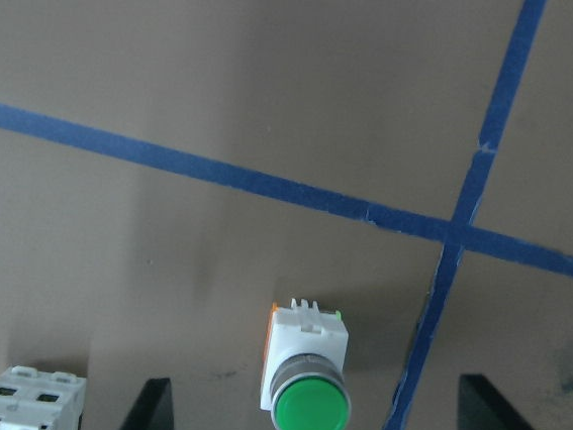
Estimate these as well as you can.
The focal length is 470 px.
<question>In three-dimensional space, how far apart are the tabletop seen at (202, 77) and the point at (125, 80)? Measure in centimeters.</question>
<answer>~3.2 cm.</answer>
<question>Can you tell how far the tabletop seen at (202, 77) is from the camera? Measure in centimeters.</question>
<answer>~19.7 cm.</answer>
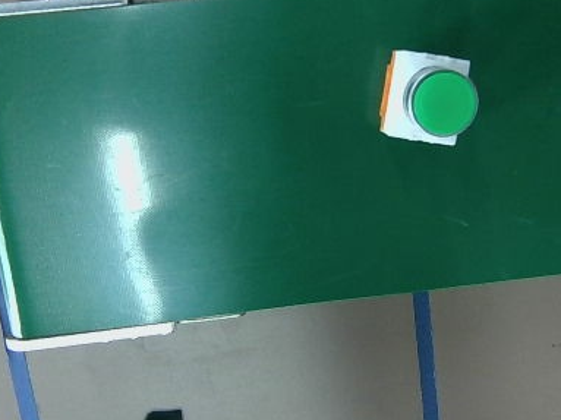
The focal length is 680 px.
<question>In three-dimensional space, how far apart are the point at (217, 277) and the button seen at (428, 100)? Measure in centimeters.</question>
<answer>~13.4 cm.</answer>
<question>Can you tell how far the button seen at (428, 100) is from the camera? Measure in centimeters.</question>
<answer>~27.2 cm.</answer>
